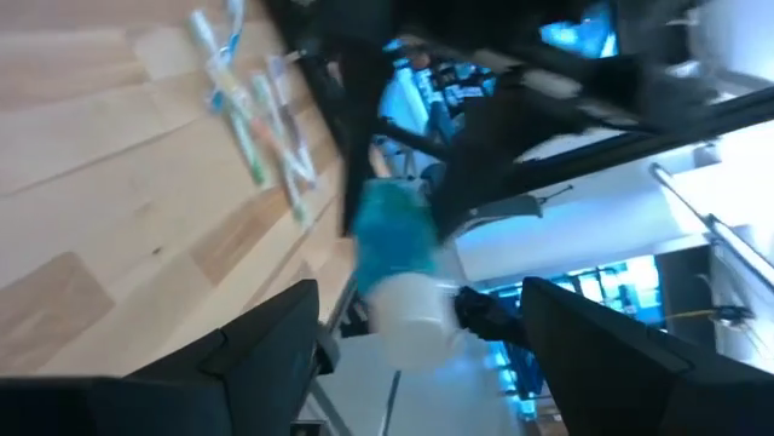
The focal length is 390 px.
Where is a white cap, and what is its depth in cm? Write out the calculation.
Position in the image: (413, 316)
Edge pixels: (403, 274), (424, 369)
Apparent size = √((424 − 403)² + (369 − 274)²) = 97 px
Physical size ≈ 2.8 cm
Distance from the camera = focal length × physical size ÷ apparent size = 390 × 2.8 ÷ 97 = 11.3 cm
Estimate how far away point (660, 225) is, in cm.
422.6
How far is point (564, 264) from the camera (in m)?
4.67
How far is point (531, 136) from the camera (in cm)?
14.6
